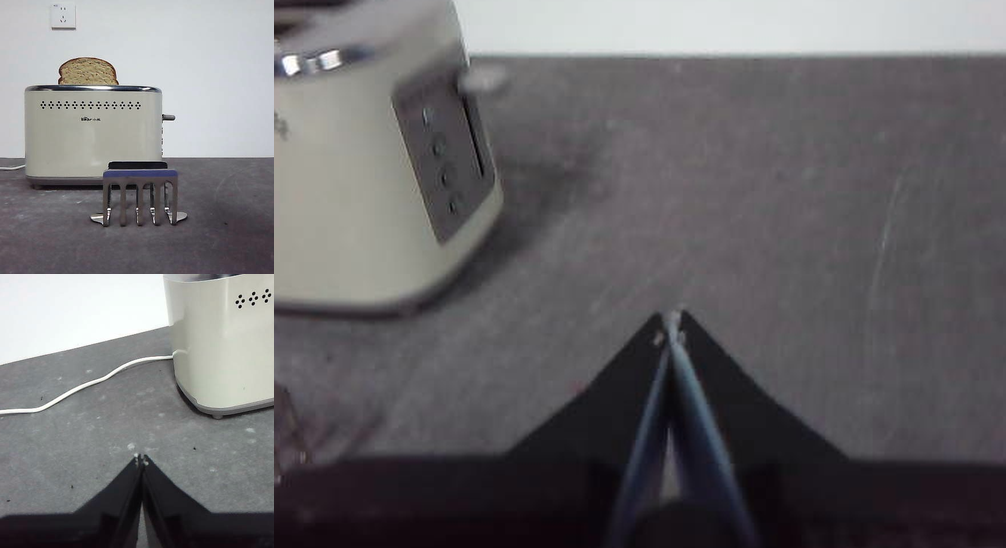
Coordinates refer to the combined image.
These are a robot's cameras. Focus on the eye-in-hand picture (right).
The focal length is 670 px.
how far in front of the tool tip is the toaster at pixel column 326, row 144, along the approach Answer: Around 9.2 in
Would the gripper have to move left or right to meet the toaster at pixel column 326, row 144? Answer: Left
